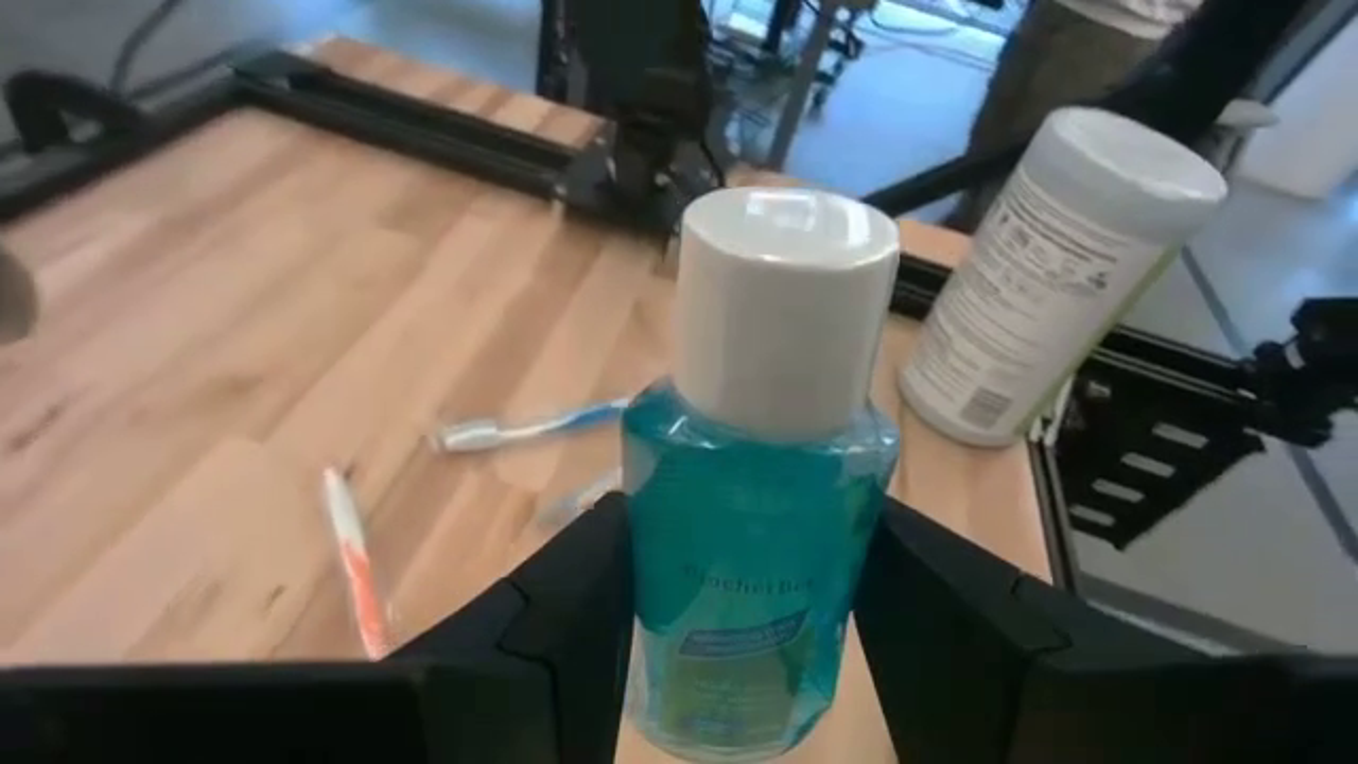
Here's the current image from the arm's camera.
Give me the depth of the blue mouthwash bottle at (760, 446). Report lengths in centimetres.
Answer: 7.7 centimetres
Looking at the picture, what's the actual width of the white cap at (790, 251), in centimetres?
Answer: 2.2 centimetres
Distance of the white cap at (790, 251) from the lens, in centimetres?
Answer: 6.8 centimetres
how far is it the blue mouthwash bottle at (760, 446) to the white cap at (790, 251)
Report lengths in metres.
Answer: 0.022 metres
